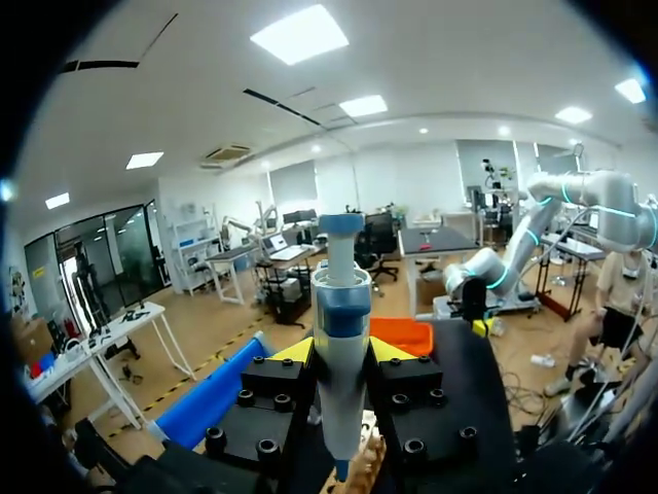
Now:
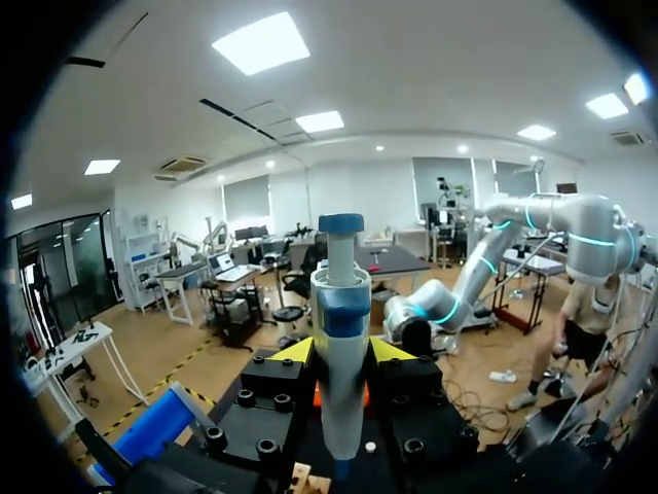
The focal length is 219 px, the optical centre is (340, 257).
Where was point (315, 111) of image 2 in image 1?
[358, 96]
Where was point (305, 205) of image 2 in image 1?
[353, 188]
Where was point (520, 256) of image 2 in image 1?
[563, 241]
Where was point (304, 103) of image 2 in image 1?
[347, 89]
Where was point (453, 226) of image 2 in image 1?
[499, 210]
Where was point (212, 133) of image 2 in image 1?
[257, 121]
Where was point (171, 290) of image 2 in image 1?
[220, 273]
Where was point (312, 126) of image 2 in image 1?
[355, 110]
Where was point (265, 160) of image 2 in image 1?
[311, 145]
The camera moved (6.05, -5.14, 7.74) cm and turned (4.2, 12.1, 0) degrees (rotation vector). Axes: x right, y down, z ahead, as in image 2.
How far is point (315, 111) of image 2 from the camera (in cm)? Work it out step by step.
Same point in image 1: (358, 96)
Lens distortion: too large to triangulate
Depth by eye ≈ 234.8 cm
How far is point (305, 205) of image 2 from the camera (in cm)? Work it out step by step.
Same point in image 1: (353, 188)
Lens distortion: small
Corrected for the turn = (353, 188) rotated by (-4.2, -12.1, 0) degrees = (307, 205)
Disparity in x = 307 - 305 = 2 px, too small to triangulate
Depth by eye ≈ 524.3 cm
